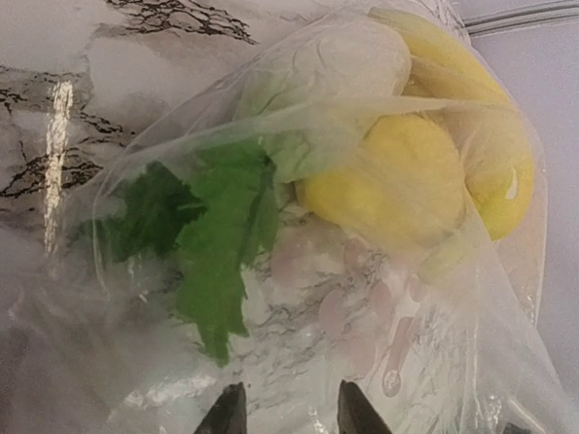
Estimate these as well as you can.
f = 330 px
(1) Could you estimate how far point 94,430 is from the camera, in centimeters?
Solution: about 8.2 cm
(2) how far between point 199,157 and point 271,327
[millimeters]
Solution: about 81 mm
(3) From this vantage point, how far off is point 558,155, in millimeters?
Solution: about 471 mm
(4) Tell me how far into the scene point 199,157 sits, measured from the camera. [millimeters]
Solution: about 112 mm
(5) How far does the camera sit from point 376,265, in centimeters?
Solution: about 21.0 cm
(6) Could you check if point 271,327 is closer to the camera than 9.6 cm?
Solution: no
